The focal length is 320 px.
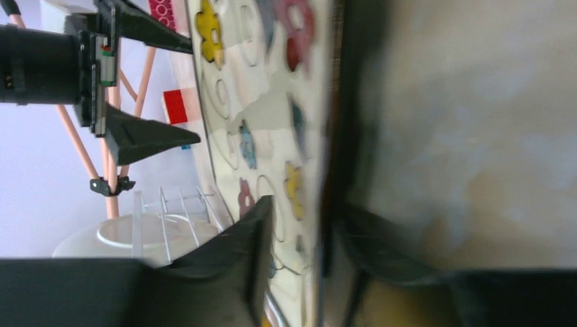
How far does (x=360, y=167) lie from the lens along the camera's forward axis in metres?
0.12

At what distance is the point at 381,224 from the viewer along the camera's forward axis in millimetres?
116

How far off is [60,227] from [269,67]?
0.67 m

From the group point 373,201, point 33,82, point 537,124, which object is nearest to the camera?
point 537,124

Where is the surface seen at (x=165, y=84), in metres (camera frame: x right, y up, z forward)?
(-0.268, 0.172, 0.692)

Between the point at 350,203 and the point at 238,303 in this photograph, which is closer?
the point at 238,303

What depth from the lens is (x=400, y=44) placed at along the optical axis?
0.09 m

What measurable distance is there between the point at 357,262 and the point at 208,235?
0.31 metres

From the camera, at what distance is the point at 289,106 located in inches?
5.48

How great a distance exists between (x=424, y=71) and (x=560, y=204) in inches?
1.71

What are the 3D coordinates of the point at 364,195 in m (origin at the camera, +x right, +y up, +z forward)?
(0.030, -0.012, 0.123)

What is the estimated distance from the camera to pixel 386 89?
97 millimetres

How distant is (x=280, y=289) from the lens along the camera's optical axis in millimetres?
208

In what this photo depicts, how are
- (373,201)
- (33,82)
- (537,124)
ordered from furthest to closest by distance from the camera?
1. (33,82)
2. (373,201)
3. (537,124)

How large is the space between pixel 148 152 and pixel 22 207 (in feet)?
1.62

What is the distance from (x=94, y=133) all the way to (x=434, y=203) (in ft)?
0.90

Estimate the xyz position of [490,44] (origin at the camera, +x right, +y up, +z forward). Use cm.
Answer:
(4.3, 2.5, 6.5)

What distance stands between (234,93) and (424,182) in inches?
5.84

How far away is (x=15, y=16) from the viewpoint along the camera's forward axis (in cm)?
48.8

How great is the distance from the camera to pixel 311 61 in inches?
4.43

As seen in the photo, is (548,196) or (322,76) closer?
(548,196)

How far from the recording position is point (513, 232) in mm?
71

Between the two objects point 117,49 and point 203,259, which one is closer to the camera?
point 203,259
